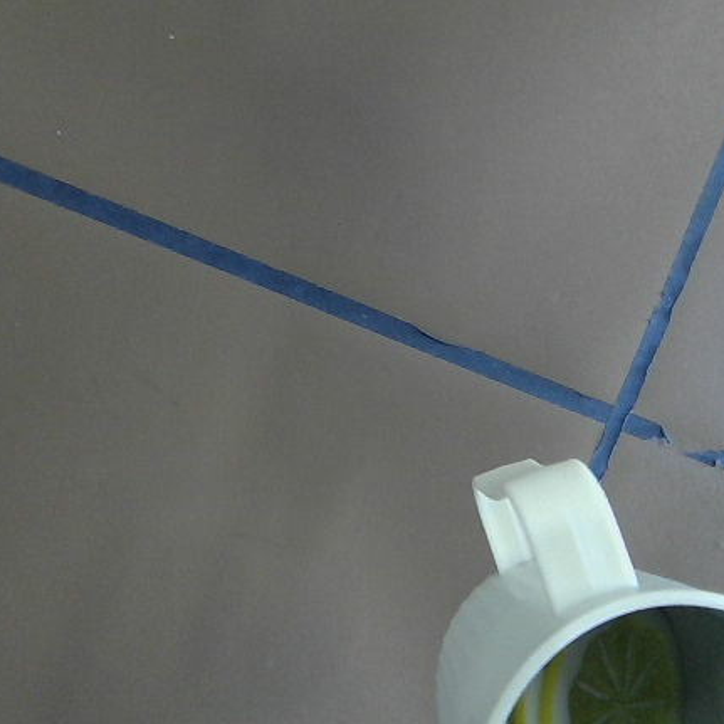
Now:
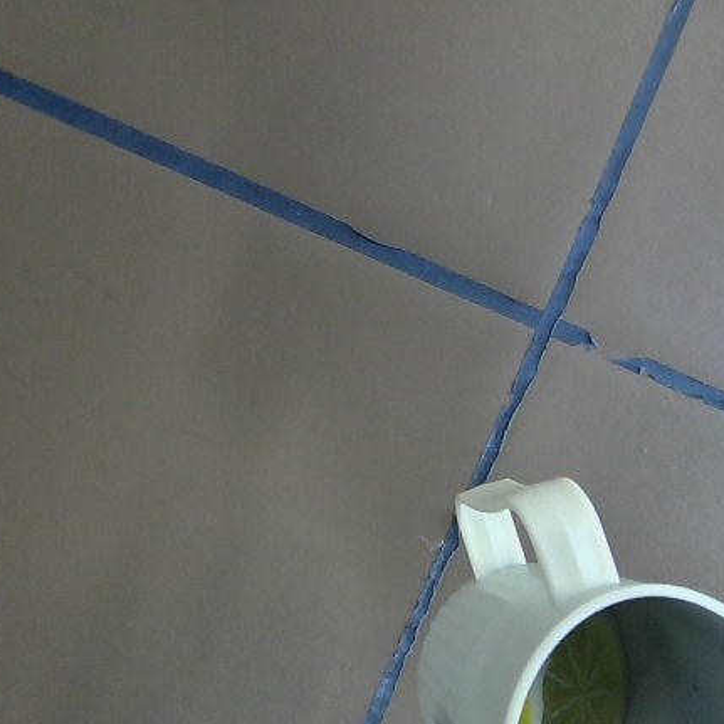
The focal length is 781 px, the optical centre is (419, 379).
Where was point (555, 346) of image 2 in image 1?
[626, 441]
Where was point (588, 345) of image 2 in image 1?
[661, 438]
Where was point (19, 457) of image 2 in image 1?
[89, 564]
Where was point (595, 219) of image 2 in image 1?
[665, 312]
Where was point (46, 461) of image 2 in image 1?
[115, 567]
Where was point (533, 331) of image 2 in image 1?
[603, 426]
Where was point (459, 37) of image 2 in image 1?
[523, 137]
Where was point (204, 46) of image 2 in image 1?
[271, 157]
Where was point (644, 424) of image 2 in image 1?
[720, 518]
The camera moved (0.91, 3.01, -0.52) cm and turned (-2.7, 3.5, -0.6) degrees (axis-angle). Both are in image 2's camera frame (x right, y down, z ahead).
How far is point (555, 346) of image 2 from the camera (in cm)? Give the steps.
Match in image 1: (626, 441)
Lens distortion: small
Without the rotation = (626, 441) rotated by (2.7, -3.5, 0.6) degrees = (575, 405)
Shift in y = 405 - 346 = 59 px
Pixels from centre = 405 - 379 = 26 px
Depth = (focal length * move down - pixels from centre * move ahead) / shift = (781 * 3.01 - 26 * (-0.52)) / 59 = (2350.81 - (-13.52)) / 59 = 2364.33 / 59 = 40.1 cm
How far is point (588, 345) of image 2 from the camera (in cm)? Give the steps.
Match in image 1: (661, 438)
Lens distortion: small
Without the rotation = (661, 438) rotated by (2.7, -3.5, 0.6) degrees = (609, 403)
Shift in y = 403 - 345 = 58 px
Pixels from centre = 403 - 379 = 24 px
Depth = (focal length * move down - pixels from centre * move ahead) / shift = (781 * 3.01 - 24 * (-0.52)) / 58 = (2350.81 - (-12.48)) / 58 = 2363.29 / 58 = 40.7 cm
